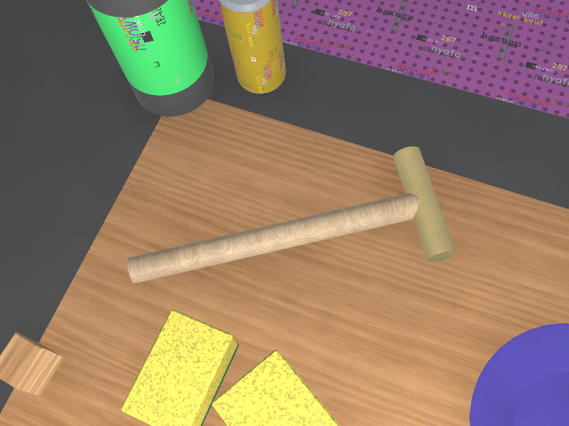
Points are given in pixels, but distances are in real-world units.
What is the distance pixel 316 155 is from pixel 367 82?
0.102 meters

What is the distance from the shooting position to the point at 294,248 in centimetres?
59.5

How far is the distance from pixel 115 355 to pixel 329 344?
19.4 cm

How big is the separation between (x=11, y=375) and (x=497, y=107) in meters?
0.521

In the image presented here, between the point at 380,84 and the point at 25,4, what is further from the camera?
the point at 25,4

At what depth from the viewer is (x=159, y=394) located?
511 mm

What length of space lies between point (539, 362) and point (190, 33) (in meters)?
0.425

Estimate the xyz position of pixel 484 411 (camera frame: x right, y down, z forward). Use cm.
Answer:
(16.4, 16.2, 51.2)

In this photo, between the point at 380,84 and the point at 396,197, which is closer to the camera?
the point at 396,197

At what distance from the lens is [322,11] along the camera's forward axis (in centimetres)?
146.7

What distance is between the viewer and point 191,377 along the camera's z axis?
1.687 feet

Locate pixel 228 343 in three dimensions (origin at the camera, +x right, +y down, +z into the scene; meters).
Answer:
(-0.047, 0.109, 0.524)

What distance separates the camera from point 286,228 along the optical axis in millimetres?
577

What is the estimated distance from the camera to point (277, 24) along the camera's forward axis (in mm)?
590

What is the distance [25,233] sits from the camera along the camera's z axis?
62.3 cm

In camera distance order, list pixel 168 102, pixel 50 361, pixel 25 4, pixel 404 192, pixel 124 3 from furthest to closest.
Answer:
pixel 25 4 → pixel 168 102 → pixel 404 192 → pixel 50 361 → pixel 124 3

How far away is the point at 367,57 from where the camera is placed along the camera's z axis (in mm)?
1406
